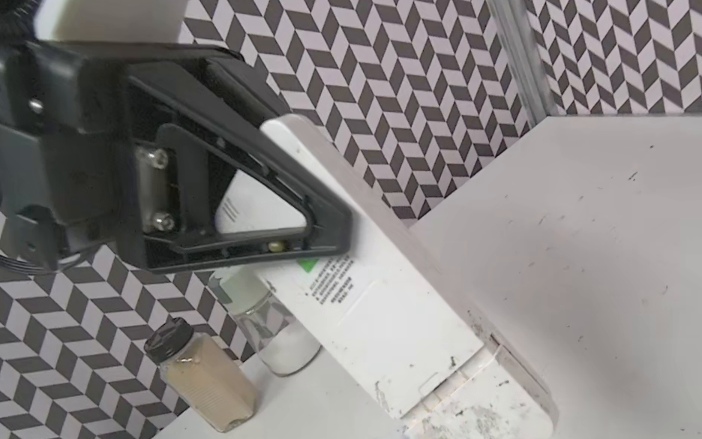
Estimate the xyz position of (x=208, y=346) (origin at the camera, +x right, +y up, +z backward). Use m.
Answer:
(-0.133, -0.119, -0.500)

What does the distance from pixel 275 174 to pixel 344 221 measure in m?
0.026

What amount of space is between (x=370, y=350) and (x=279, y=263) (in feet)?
0.147

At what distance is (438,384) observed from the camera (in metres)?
0.176

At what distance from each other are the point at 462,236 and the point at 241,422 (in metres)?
0.303

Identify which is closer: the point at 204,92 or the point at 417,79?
the point at 204,92

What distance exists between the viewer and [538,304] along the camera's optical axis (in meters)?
0.379

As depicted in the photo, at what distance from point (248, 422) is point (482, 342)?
0.399 meters

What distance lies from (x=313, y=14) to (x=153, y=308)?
375mm

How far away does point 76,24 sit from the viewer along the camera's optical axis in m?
0.183

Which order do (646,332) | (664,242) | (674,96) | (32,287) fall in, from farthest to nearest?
1. (32,287)
2. (674,96)
3. (664,242)
4. (646,332)

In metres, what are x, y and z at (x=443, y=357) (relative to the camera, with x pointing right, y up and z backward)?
(0.034, -0.047, -0.173)

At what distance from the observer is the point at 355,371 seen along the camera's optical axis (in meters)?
0.190

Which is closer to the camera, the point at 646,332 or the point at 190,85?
the point at 190,85

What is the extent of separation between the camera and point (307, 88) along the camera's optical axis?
666mm

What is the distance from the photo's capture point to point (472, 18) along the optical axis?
727 mm

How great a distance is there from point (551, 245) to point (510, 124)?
0.366 m

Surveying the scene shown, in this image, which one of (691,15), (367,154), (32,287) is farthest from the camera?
(367,154)

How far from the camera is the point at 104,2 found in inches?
7.37

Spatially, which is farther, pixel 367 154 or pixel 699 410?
pixel 367 154

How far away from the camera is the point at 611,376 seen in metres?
0.279

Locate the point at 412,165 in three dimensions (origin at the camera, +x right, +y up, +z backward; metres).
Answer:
(0.092, 0.065, -0.723)

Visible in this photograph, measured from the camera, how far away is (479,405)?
0.171 m
